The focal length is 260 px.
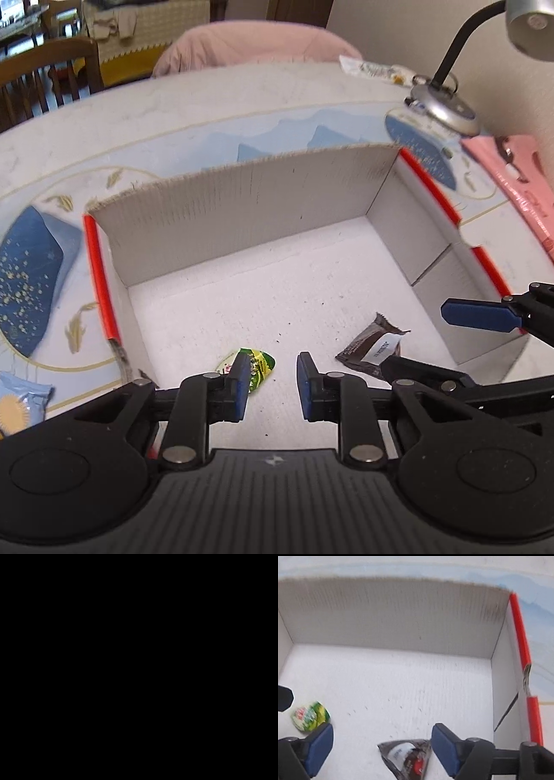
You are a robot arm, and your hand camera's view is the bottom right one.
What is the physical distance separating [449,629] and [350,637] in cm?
12.5

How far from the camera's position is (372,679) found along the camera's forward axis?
304 millimetres

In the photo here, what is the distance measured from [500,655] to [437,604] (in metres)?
0.090

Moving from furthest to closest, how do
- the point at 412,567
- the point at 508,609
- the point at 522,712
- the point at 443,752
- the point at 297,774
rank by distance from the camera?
the point at 412,567, the point at 508,609, the point at 522,712, the point at 443,752, the point at 297,774

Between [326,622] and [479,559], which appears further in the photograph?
[479,559]

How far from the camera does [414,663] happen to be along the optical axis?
0.319 metres

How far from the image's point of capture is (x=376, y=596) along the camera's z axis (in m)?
0.269

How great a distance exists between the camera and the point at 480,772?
0.239 ft

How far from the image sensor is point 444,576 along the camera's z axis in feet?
1.436

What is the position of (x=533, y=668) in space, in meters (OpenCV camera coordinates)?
(0.159, 0.001, 0.319)

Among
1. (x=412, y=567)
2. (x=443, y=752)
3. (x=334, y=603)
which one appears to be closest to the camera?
(x=443, y=752)

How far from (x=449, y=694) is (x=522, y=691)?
0.363ft

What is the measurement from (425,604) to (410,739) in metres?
0.144

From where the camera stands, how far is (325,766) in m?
0.237

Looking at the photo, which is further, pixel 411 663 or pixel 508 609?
pixel 411 663

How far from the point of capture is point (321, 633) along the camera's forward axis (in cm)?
31.8

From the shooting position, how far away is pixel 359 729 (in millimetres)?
265

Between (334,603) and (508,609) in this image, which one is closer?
(508,609)

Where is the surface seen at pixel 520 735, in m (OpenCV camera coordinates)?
(0.083, 0.052, 0.186)

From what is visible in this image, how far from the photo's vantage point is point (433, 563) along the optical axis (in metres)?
0.465

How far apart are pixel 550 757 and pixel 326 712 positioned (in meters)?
0.225

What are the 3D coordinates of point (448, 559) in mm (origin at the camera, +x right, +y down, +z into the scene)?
(69, -216, 477)

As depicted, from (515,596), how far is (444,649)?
115 millimetres
